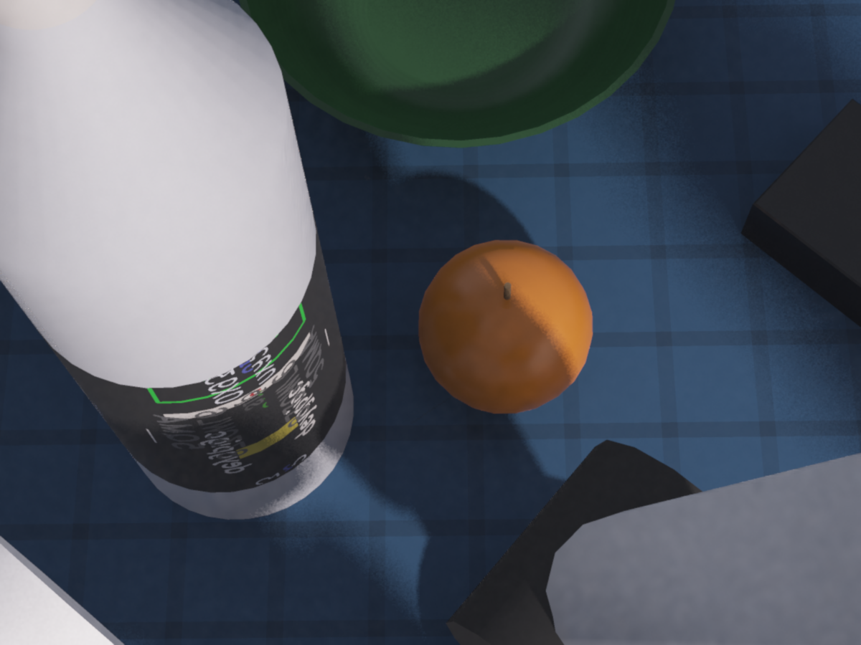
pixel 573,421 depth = 23 in
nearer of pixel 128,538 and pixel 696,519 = pixel 696,519
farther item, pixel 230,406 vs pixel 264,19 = pixel 264,19
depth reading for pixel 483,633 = 16 in
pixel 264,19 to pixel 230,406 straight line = 8 in
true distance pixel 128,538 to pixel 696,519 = 12 in
